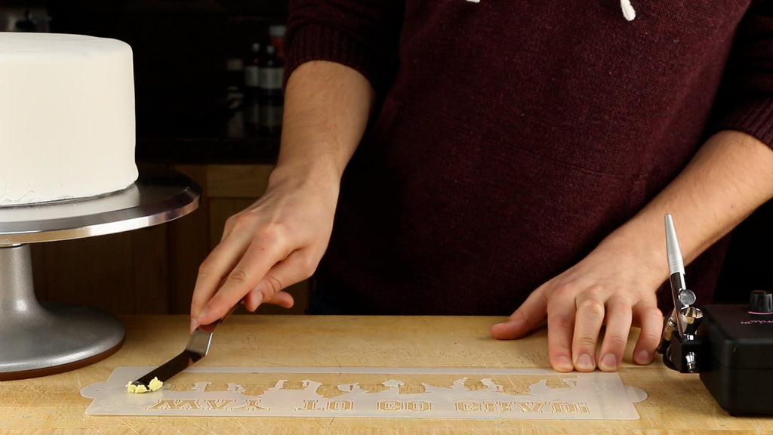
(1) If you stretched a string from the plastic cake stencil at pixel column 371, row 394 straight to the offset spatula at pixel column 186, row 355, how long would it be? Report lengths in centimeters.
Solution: ~18.4 cm
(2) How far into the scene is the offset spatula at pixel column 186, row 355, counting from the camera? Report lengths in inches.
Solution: ~47.4 in
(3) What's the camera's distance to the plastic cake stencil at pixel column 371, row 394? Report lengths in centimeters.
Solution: ~114.4 cm
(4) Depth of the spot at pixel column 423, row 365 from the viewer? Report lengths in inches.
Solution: ~47.5 in
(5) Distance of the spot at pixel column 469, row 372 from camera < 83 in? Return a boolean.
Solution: true
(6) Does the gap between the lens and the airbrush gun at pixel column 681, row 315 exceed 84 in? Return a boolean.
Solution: false
